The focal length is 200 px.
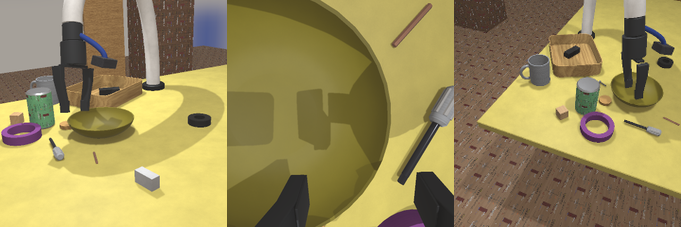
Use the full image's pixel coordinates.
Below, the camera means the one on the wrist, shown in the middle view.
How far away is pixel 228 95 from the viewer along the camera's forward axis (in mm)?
168

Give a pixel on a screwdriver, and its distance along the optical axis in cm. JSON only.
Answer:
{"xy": [437, 119], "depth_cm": 20.4}

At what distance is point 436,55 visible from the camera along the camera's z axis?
21.3cm

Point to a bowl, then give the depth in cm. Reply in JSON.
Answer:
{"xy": [269, 108], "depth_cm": 17.7}

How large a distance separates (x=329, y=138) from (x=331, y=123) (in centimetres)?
1.4

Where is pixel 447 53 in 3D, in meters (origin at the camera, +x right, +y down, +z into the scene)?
(0.115, -0.064, 0.216)

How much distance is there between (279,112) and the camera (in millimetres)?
180

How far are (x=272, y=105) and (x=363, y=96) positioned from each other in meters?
0.081

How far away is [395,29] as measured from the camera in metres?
0.198

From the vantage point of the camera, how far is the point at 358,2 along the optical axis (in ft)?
0.609

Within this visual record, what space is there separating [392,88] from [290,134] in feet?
0.364

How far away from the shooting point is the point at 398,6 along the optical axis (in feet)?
0.640

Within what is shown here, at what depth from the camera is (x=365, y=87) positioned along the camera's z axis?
173 mm

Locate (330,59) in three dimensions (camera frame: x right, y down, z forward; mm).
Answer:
(-8, -46, 172)

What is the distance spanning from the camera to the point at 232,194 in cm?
16.8
